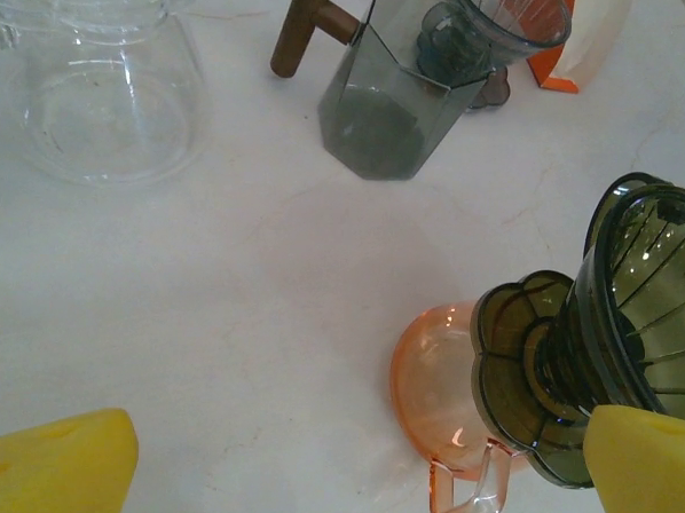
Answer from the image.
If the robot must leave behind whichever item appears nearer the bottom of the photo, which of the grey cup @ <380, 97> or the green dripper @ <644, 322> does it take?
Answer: the grey cup
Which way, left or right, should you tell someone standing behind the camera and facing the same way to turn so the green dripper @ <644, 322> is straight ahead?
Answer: right
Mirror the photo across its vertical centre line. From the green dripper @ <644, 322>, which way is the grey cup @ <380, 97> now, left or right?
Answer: right
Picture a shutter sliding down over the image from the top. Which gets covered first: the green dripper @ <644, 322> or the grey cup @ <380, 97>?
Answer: the grey cup
